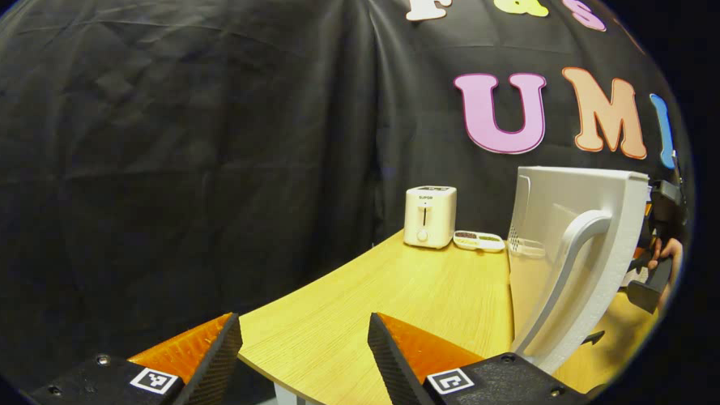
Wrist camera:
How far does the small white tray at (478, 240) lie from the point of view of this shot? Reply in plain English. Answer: In this image, the depth of the small white tray at (478, 240) is roughly 66 cm.
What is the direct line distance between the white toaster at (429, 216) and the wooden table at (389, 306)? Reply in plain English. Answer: From the white toaster at (429, 216) to the wooden table at (389, 306) it is 32 cm.
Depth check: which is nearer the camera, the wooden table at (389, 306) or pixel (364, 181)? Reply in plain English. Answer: Of the wooden table at (389, 306) and pixel (364, 181), the lower depth value goes to the wooden table at (389, 306).
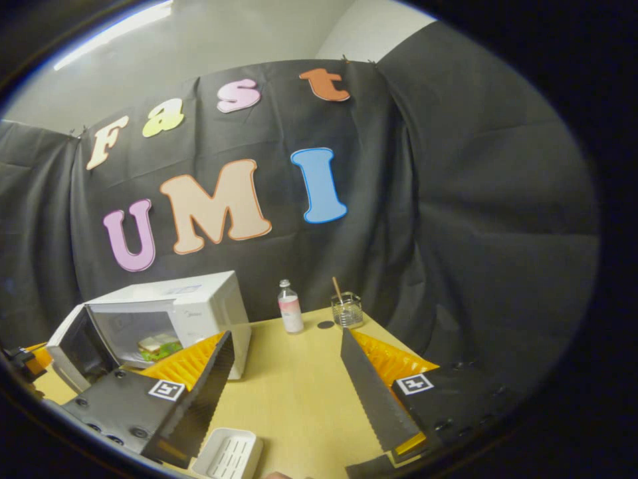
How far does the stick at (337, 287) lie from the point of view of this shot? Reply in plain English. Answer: In this image, the depth of the stick at (337, 287) is roughly 70 cm.
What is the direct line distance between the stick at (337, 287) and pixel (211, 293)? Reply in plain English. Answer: From the stick at (337, 287) to pixel (211, 293) it is 43 cm.
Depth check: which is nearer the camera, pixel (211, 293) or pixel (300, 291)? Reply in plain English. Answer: Of pixel (211, 293) and pixel (300, 291), the lower depth value goes to pixel (211, 293).
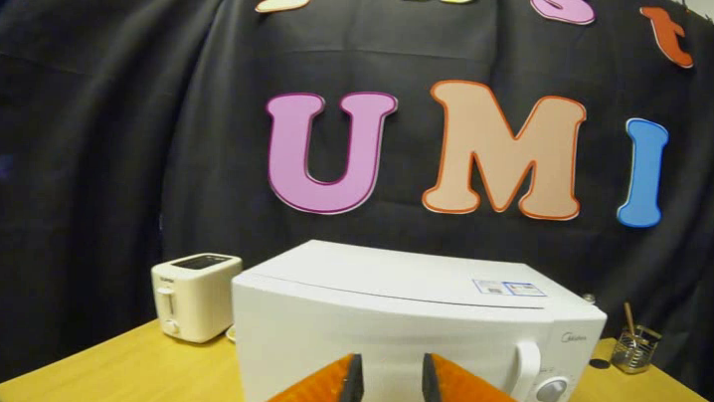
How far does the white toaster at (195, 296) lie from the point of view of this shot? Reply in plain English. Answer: In this image, the depth of the white toaster at (195, 296) is roughly 51 cm.
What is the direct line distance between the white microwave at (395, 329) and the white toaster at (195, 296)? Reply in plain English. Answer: From the white microwave at (395, 329) to the white toaster at (195, 296) it is 42 cm.
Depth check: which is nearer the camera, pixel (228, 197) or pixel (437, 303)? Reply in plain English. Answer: Of pixel (228, 197) and pixel (437, 303), the lower depth value goes to pixel (437, 303).
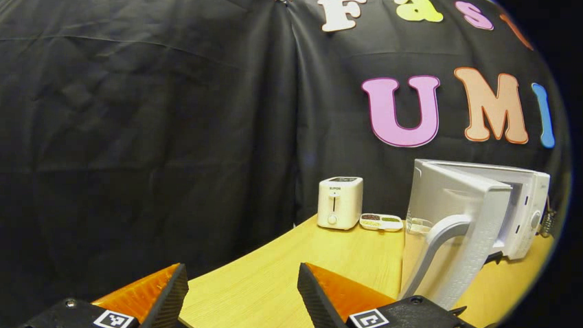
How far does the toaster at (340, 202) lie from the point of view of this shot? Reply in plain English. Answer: In this image, the depth of the toaster at (340, 202) is roughly 62 cm.
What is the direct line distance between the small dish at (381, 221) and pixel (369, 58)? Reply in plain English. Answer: From the small dish at (381, 221) to pixel (369, 58) it is 69 cm.
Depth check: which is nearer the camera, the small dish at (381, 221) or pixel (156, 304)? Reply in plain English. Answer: Of the small dish at (381, 221) and pixel (156, 304), the lower depth value goes to pixel (156, 304).
